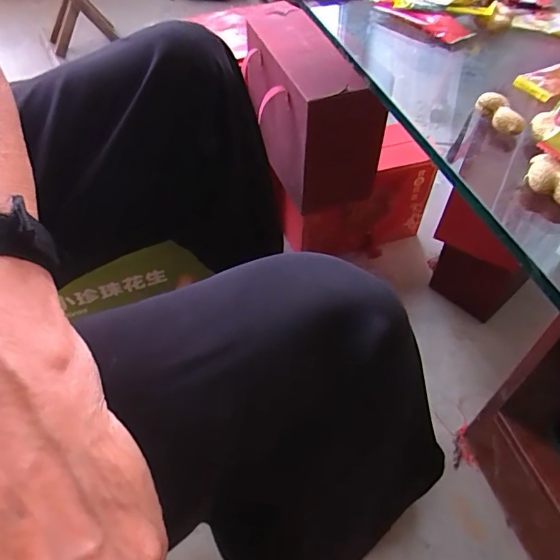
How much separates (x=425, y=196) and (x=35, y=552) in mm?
872

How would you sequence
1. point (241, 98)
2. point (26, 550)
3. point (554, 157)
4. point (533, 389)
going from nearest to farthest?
point (26, 550)
point (554, 157)
point (241, 98)
point (533, 389)

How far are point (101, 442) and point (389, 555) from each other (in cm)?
53.1

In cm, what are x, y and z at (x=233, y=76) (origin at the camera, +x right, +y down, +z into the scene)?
(-4.8, -20.7, 46.3)

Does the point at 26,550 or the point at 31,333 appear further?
the point at 31,333

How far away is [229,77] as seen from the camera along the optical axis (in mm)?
458

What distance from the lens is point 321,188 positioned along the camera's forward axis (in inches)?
31.30

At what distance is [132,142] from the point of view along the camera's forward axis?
1.460 ft

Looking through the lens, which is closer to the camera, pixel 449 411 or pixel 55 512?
pixel 55 512

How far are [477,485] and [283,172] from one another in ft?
1.76

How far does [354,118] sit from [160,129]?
0.30m

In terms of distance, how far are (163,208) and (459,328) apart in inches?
22.33

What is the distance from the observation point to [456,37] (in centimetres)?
43.4

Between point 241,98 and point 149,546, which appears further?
point 241,98

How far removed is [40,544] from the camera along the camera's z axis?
0.15 meters

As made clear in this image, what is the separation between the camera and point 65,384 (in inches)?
6.92

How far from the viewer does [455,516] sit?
23.65 inches

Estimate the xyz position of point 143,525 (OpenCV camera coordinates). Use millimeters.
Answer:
(-51, 92, 171)

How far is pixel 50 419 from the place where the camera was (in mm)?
165

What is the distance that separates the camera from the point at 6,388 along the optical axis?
16.1 centimetres

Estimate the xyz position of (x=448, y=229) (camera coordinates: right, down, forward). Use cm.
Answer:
(23.9, -7.1, 64.8)

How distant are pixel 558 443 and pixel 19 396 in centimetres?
57.6

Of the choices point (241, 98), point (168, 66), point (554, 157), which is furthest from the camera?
point (241, 98)
